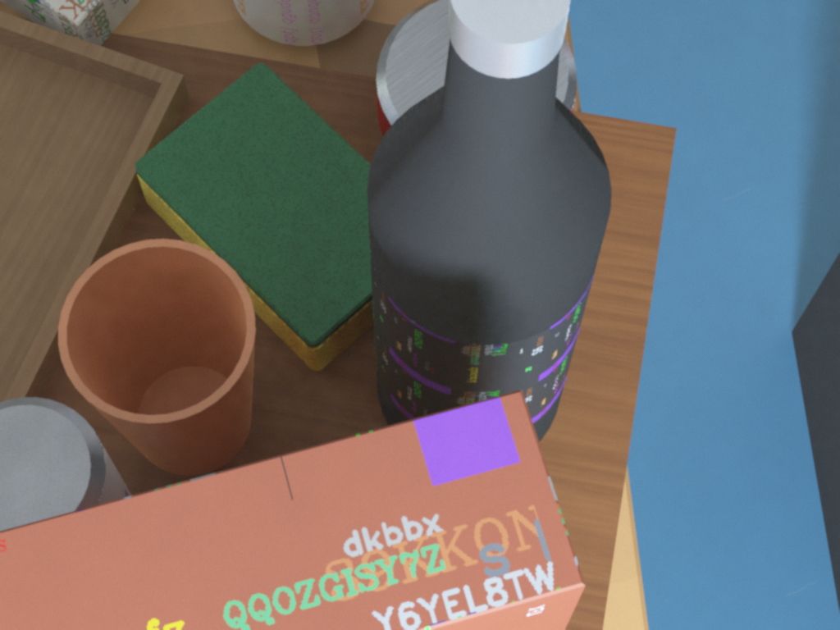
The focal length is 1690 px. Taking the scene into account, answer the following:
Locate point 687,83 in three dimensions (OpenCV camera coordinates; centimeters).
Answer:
(25.9, -22.4, 163.9)

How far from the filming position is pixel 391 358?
606mm

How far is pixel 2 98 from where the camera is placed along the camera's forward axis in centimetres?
74.2

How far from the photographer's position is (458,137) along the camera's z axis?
0.468 m

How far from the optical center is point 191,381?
69.4cm

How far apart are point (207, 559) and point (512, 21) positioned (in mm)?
160

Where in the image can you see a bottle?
(486, 222)

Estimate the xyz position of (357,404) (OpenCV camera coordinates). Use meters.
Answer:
(-0.026, 0.037, 0.695)

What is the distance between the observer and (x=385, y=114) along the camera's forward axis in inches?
27.91

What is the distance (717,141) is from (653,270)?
929 millimetres

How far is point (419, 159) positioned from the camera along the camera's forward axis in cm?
49.0

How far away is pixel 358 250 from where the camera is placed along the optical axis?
68.2cm

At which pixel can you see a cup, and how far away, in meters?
[164,351], 0.679 meters

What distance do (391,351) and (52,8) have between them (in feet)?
0.804

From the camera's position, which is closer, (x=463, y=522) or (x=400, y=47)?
(x=463, y=522)

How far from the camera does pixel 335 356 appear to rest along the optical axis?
700mm

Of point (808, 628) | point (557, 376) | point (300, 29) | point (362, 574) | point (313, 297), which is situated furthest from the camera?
point (808, 628)

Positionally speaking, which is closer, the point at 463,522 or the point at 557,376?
the point at 463,522

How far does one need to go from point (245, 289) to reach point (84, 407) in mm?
129
